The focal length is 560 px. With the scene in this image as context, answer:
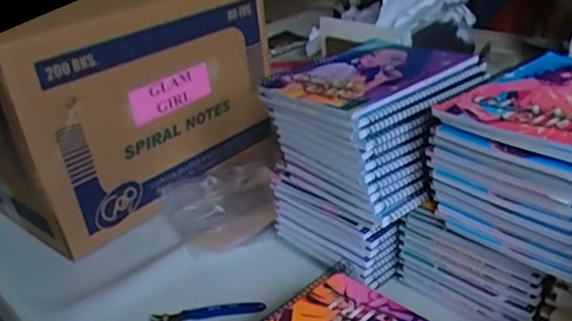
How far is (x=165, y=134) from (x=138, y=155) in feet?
0.170

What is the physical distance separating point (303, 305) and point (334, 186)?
0.151 meters

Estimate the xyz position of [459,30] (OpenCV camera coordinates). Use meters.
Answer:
(0.410, -0.307, 1.324)

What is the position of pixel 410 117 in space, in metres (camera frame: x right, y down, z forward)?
(0.123, -0.042, 0.553)

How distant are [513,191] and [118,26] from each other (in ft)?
1.902

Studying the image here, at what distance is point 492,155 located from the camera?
0.477m

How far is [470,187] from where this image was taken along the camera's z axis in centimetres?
51.3

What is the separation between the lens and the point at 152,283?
662 millimetres

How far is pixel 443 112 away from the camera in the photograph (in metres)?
0.503

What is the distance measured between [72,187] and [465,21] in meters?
0.993

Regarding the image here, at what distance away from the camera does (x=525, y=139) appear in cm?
44.4

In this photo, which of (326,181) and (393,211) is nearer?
(393,211)

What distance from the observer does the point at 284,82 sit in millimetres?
622

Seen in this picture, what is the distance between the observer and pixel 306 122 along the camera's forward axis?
60.2 centimetres

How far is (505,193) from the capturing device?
480 mm

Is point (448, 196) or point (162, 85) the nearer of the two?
point (448, 196)

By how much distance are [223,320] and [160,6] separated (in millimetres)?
521

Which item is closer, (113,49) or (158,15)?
(113,49)

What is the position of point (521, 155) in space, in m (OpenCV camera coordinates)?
(0.192, -0.004, 0.457)

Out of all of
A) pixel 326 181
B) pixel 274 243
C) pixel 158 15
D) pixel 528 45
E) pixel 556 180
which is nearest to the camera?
pixel 556 180

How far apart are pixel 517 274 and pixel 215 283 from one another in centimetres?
34.9

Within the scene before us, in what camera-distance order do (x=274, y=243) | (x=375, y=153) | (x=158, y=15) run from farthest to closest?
(x=158, y=15)
(x=274, y=243)
(x=375, y=153)

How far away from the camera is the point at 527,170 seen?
45.5 centimetres
